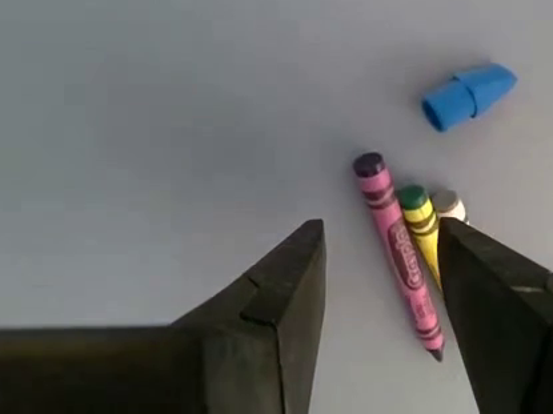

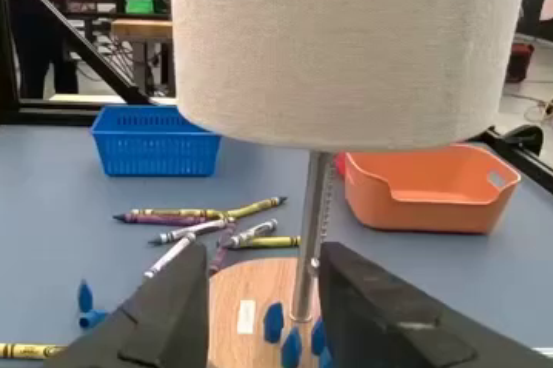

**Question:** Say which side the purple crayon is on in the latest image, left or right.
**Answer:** left

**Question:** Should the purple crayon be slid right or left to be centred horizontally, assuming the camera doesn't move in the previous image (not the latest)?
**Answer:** left

